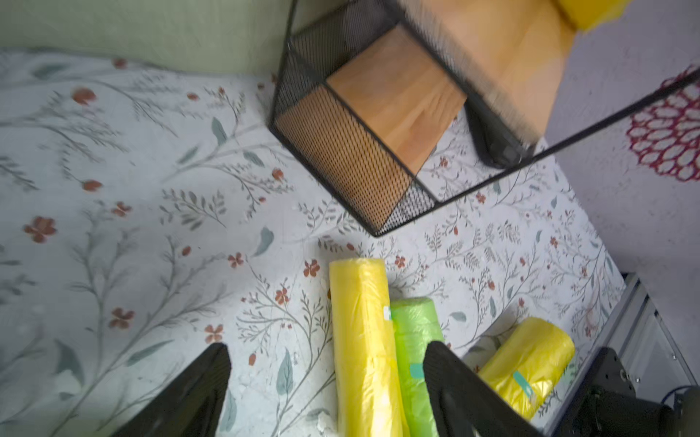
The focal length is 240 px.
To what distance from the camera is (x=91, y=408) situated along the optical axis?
154 mm

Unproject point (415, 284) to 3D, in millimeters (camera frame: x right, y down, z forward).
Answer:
(93, 72, 274)

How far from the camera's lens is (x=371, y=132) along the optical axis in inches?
6.93

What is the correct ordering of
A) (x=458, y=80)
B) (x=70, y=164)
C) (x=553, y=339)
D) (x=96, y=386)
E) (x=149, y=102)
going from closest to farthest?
(x=458, y=80), (x=96, y=386), (x=70, y=164), (x=149, y=102), (x=553, y=339)

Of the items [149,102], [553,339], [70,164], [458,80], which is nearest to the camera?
[458,80]

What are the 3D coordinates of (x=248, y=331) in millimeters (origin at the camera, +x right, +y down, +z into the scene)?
(-68, 87, 199)

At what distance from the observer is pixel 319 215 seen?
0.251 m

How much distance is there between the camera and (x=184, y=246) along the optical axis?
7.79 inches

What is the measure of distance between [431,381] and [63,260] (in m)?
0.236

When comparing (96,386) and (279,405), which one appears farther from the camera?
(279,405)

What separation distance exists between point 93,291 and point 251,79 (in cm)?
22.3

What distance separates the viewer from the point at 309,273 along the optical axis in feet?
0.759

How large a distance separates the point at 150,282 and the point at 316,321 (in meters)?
0.134

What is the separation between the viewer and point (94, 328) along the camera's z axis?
164 mm

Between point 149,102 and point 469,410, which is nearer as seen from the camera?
point 469,410

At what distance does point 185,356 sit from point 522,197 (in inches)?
19.28

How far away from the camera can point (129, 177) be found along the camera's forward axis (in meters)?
0.196

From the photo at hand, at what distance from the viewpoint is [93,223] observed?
0.588 ft

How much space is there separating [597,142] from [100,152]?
2.454ft

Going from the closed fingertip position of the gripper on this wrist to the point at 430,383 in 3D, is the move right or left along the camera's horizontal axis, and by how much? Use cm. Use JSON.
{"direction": "right", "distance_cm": 3.7}

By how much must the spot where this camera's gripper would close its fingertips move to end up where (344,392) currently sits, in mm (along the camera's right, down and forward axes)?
(9, 74, 89)

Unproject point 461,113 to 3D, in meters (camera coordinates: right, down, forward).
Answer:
(0.207, -0.156, 0.393)

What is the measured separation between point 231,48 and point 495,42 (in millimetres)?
188

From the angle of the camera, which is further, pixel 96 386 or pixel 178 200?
pixel 178 200

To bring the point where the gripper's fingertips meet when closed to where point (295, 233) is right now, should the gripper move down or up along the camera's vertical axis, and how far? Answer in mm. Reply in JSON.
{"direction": "up", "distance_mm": 35}

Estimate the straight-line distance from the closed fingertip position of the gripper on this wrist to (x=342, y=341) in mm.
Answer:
109

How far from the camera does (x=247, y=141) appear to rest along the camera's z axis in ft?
0.795
